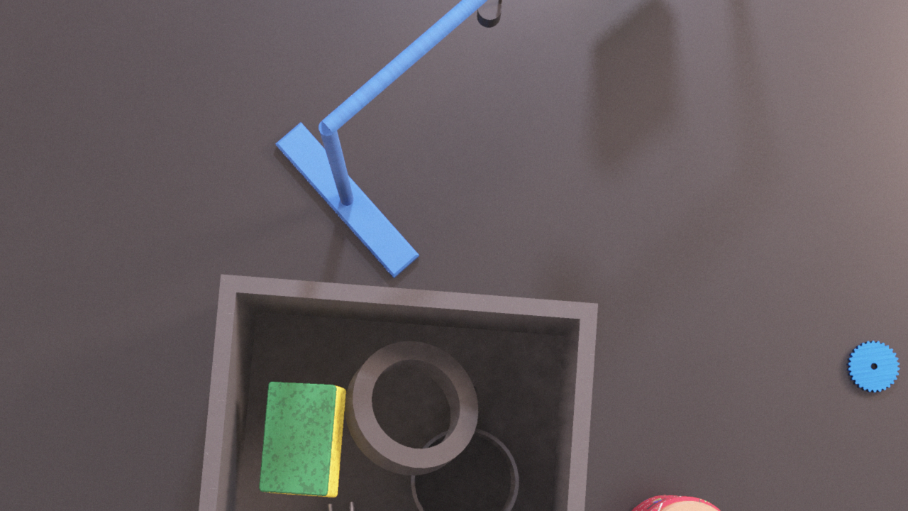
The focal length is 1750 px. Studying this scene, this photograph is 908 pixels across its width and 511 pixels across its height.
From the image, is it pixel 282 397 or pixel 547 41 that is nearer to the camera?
pixel 282 397

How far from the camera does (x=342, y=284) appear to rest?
1383mm

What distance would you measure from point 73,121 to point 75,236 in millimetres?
105

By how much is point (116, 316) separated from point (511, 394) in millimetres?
357

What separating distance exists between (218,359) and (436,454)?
0.19m

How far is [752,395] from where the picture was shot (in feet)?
5.08

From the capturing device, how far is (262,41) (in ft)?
5.19

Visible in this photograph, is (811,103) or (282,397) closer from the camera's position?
(282,397)

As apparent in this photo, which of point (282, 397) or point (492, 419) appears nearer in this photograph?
point (282, 397)

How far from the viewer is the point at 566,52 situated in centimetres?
158.4

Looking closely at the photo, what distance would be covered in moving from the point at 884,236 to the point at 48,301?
749 mm

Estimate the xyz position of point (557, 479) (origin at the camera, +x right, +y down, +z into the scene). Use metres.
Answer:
(0.088, 0.191, 1.492)

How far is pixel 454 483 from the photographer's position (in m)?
1.53

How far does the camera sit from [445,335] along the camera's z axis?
5.076 ft

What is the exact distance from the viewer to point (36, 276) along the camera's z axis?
1550mm

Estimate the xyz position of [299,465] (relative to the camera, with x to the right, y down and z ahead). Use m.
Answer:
(-0.124, 0.169, 1.404)

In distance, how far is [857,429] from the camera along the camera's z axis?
154.6cm
